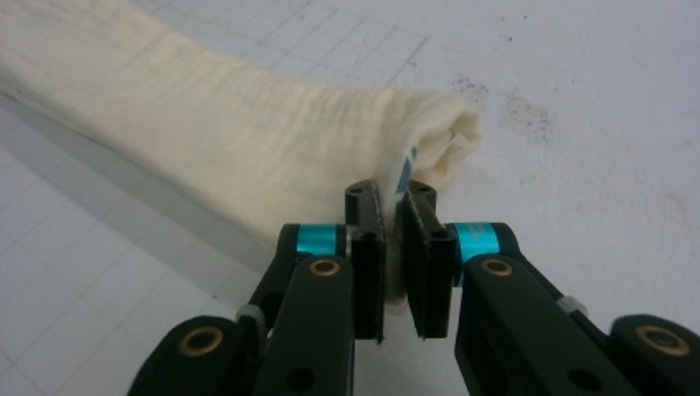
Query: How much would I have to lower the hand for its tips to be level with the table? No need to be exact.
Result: 2 cm.
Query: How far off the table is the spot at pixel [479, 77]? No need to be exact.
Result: 0 cm.
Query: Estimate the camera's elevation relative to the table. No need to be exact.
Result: 12 cm.
